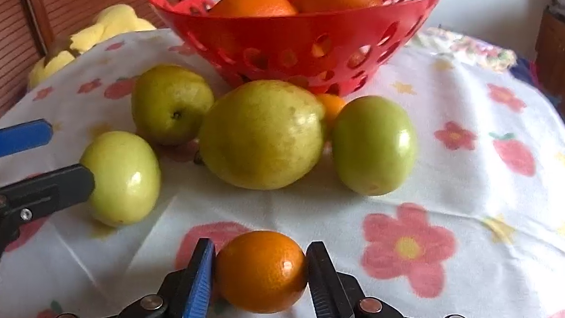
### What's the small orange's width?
about 3.5 cm

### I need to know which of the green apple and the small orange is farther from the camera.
the green apple

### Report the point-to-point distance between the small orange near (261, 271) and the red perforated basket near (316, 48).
about 12.2 cm

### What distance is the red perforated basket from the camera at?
about 15.6 cm

